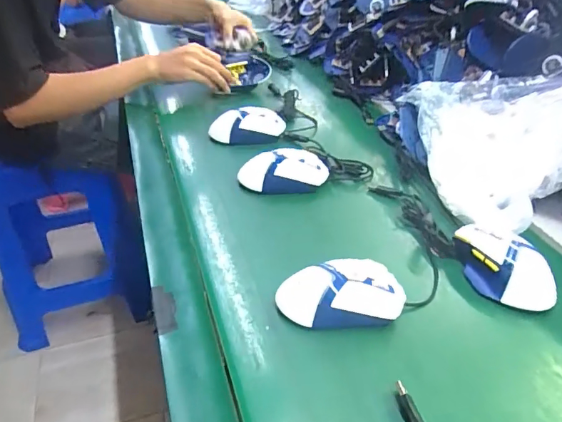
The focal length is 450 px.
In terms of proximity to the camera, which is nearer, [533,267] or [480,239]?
[533,267]

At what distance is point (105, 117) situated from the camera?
1126 mm

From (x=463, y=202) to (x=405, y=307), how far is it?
0.673ft

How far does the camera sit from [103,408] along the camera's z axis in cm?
121.5

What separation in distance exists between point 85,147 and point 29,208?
2.067 feet

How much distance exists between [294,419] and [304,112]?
0.65m

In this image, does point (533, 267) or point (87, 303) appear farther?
point (87, 303)

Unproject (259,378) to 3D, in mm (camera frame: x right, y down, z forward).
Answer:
(-19, 149, 395)

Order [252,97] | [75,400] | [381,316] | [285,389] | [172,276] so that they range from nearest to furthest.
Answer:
[285,389], [381,316], [172,276], [252,97], [75,400]

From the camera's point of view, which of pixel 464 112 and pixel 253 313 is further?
pixel 464 112

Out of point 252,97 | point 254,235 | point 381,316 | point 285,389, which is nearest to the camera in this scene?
point 285,389

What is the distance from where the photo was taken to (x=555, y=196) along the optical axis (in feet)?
2.00

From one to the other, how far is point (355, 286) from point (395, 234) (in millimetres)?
168

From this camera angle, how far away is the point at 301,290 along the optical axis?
440 millimetres

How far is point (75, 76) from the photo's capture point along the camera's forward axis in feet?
2.94

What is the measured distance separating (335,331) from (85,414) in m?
1.07

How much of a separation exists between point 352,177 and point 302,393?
37.9 centimetres

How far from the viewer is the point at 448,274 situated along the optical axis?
1.695 feet

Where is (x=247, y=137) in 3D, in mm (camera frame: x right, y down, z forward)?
(-58, -127, 786)

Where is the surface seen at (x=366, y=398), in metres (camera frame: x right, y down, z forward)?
(0.072, 0.158, 0.373)

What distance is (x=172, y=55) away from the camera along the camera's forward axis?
0.98 meters

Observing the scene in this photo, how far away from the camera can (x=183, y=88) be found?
0.97 meters

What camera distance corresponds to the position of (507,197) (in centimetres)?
58.5
